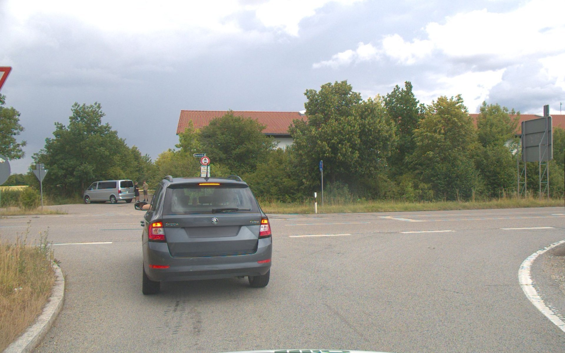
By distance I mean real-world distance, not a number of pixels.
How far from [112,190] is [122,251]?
33211mm

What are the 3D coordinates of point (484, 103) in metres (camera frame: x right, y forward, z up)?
(17.78, 42.81, 5.98)

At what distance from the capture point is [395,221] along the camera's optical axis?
16.7m

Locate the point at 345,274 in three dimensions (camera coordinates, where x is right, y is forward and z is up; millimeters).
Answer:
(914, 7411, -1495)

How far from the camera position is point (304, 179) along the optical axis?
3204cm

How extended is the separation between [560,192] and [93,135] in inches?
1602

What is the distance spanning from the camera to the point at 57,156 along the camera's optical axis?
4438 centimetres

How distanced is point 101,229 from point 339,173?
68.6 ft

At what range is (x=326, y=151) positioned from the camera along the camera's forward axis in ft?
102

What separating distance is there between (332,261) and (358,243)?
242 cm

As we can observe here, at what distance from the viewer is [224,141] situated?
3724 centimetres

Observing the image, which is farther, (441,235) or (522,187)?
(522,187)

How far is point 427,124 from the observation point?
35037 mm

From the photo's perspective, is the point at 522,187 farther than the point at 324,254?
Yes

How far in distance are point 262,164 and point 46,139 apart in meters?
21.5

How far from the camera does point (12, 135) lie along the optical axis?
31559mm

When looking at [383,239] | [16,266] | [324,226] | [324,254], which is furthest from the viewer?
[324,226]

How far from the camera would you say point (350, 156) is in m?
31.5

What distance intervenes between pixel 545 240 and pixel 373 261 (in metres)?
4.87

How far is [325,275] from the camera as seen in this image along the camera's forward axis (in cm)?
729

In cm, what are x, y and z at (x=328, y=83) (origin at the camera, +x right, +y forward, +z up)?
(292, 3380, 612)

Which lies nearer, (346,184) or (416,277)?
(416,277)

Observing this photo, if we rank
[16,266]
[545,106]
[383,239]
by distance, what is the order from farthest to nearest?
[545,106], [383,239], [16,266]
